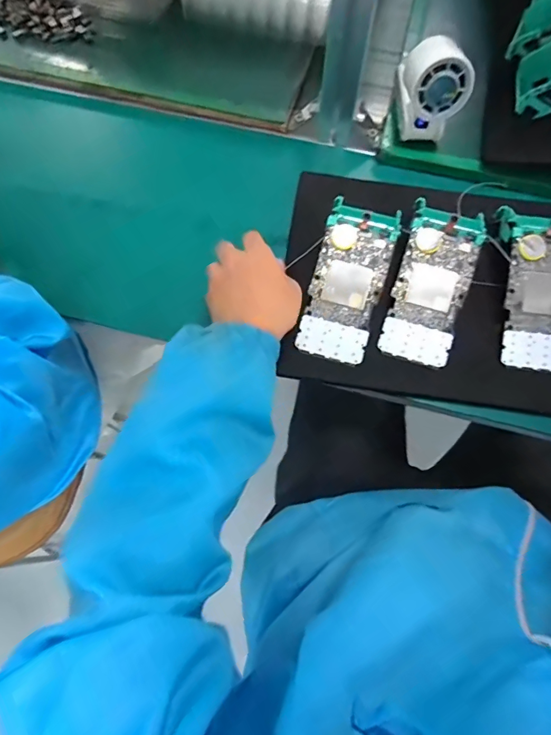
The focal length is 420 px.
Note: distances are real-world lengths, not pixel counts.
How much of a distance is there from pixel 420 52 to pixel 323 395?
0.39m

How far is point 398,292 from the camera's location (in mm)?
414

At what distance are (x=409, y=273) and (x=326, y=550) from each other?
0.28m

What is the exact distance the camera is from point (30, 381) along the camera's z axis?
1.238ft

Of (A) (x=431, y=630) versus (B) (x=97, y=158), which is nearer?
(A) (x=431, y=630)

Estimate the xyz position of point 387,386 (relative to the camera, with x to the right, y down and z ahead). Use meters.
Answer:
(0.108, 0.018, 0.407)

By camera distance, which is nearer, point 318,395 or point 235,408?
point 235,408

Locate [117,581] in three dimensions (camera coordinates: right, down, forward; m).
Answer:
(-0.095, 0.129, 0.255)

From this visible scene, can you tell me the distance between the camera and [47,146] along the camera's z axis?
487mm

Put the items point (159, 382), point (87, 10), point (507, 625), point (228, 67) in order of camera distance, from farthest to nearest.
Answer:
point (228, 67), point (87, 10), point (507, 625), point (159, 382)

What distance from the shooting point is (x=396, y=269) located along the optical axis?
41.6 centimetres

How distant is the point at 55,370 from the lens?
0.41 meters

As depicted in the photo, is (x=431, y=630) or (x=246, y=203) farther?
(x=246, y=203)

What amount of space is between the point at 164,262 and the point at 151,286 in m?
0.03

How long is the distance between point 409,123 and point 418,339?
258 mm

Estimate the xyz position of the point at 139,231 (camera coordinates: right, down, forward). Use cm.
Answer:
(-16.4, -16.3, 50.9)

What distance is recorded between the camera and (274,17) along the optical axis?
1.870 feet

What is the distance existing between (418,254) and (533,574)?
1.063 ft

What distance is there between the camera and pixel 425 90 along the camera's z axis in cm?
43.4

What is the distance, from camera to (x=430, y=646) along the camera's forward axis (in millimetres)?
289

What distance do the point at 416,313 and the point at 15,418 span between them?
1.196ft

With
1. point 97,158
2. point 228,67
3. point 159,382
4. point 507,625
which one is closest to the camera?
point 159,382

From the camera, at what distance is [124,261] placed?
1.684 feet
